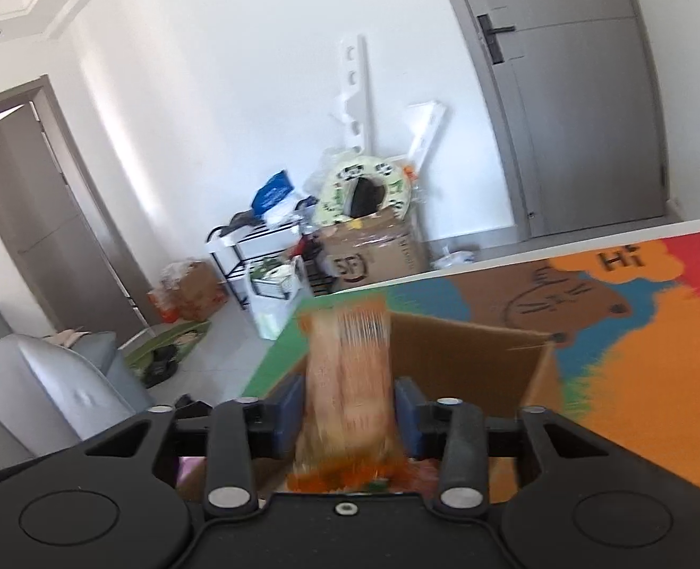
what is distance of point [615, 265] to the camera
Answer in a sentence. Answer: The z-distance from the camera to point [615, 265] is 375 mm.
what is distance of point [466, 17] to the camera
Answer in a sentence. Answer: The z-distance from the camera to point [466, 17] is 1370 mm.
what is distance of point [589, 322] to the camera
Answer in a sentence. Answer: The z-distance from the camera to point [589, 322] is 326 mm.
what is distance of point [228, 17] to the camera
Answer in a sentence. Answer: The z-distance from the camera to point [228, 17] is 1596 mm.
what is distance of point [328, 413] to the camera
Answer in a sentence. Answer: The z-distance from the camera to point [328, 413] is 126 mm.
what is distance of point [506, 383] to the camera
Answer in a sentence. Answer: The z-distance from the camera to point [506, 383] is 236 mm.
